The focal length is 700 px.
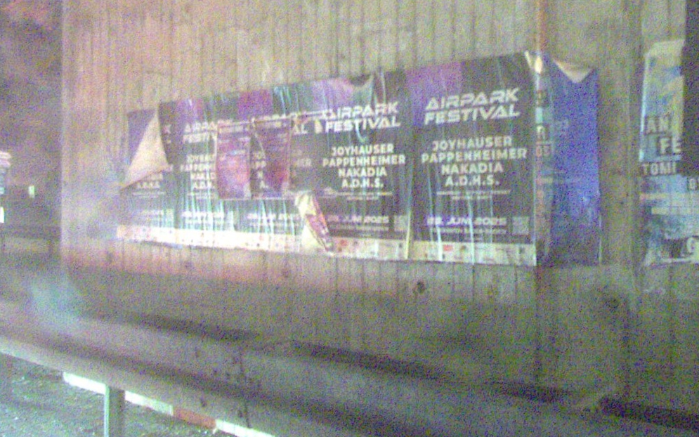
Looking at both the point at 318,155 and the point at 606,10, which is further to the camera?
the point at 318,155

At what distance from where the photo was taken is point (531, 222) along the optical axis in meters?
2.76

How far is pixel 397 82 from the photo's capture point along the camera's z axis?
10.3 feet

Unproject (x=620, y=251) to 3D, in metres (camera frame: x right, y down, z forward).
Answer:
(1.00, 0.12, 2.61)

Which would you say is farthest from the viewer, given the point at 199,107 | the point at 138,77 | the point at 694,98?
the point at 138,77

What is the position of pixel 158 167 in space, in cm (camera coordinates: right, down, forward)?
(-117, -31, 428)

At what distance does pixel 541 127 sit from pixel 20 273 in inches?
488

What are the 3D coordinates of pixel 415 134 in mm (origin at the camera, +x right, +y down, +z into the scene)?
(293, -362, 3087)

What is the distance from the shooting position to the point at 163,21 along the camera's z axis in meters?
4.28

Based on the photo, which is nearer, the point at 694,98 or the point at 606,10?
the point at 694,98

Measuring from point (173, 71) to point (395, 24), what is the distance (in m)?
1.65

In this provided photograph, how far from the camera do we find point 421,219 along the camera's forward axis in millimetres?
3113

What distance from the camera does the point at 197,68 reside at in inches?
161

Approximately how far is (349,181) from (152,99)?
167cm

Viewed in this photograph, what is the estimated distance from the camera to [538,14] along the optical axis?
2.74m

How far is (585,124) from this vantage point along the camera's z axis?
2705 millimetres

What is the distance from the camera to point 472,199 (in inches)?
115

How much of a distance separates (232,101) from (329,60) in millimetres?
672

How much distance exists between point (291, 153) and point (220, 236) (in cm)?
69

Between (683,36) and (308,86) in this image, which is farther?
(308,86)

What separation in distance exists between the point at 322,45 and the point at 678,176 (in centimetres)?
176

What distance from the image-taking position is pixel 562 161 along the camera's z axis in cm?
275

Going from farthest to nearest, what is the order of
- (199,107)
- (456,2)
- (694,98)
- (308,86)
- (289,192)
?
(199,107) → (289,192) → (308,86) → (456,2) → (694,98)
